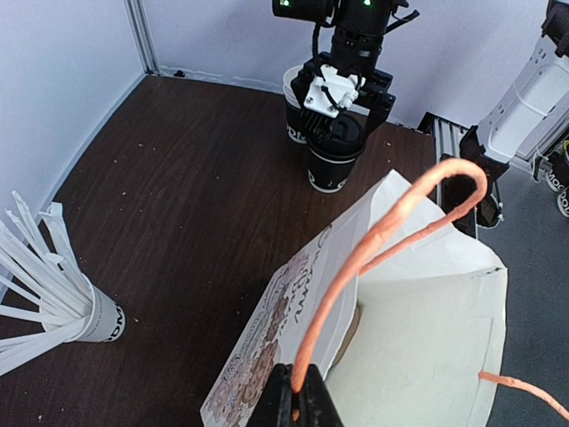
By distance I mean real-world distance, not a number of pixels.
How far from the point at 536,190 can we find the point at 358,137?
0.508m

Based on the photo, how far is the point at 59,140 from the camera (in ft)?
1.516

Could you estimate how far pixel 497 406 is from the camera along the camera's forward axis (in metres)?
0.334

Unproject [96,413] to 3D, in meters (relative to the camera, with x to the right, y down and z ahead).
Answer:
(-0.279, 0.272, 0.304)

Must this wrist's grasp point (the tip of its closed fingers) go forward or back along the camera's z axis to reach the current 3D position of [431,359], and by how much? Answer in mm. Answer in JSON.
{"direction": "forward", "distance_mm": 117}

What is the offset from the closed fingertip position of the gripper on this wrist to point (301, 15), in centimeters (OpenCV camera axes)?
(0.9, -27.4, 17.5)

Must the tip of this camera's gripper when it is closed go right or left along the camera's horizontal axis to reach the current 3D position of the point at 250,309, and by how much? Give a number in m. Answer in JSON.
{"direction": "left", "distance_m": 0.059}

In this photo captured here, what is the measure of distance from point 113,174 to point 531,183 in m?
0.899

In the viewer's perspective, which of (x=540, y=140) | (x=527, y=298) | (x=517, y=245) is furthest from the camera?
(x=540, y=140)

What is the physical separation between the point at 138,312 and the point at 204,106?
42.3cm

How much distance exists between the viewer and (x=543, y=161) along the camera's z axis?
0.541m

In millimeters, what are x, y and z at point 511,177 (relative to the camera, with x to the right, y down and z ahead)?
(498, -101, 548)

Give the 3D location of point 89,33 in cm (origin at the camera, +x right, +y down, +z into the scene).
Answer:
(-41.5, -38.6, 43.0)

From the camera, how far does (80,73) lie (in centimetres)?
45.6

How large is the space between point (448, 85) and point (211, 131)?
500 millimetres

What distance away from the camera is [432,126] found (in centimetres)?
61.1

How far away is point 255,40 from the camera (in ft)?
1.852

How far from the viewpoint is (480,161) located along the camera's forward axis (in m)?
0.380

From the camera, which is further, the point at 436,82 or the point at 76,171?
the point at 436,82

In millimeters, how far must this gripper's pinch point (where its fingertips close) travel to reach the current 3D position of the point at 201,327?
327

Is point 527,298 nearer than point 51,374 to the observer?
No

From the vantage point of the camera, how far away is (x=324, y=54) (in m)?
0.342

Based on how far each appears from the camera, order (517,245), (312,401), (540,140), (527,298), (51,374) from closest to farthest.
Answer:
(312,401) → (51,374) → (527,298) → (517,245) → (540,140)

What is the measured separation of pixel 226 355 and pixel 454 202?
0.450 meters

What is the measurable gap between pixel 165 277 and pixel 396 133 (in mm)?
509

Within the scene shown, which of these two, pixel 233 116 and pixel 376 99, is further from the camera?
pixel 233 116

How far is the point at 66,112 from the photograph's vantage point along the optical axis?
45.6 centimetres
